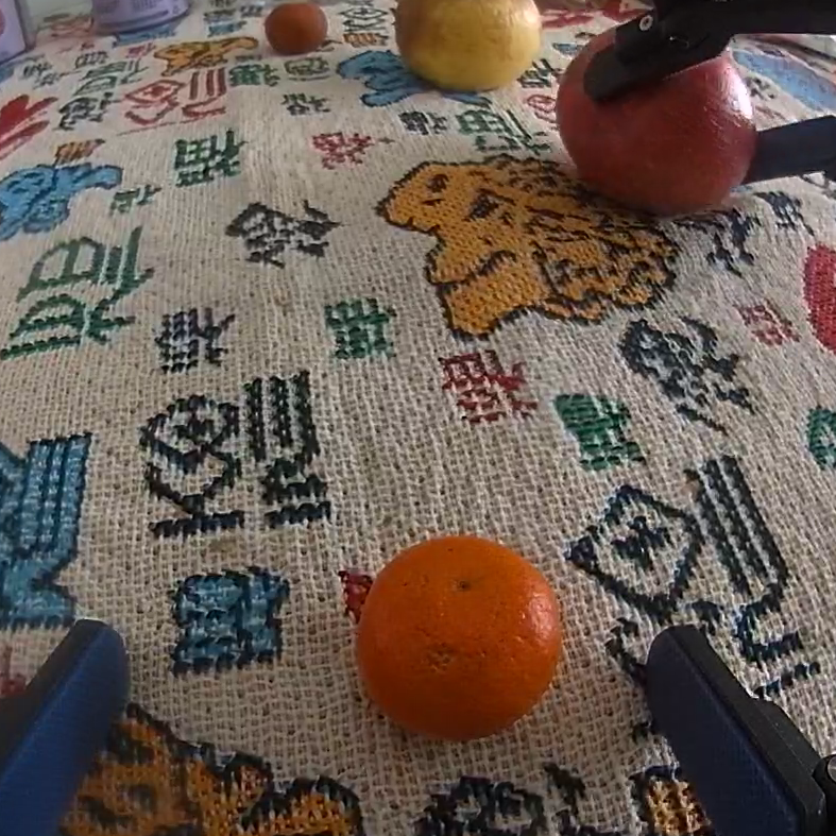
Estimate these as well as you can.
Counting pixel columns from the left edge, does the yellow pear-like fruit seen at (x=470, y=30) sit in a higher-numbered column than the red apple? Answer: no
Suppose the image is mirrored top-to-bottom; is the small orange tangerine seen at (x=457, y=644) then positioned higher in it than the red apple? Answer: yes
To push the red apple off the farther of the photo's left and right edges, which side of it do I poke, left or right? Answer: right
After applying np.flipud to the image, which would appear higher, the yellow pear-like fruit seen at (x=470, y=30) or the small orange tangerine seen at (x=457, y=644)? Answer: the small orange tangerine
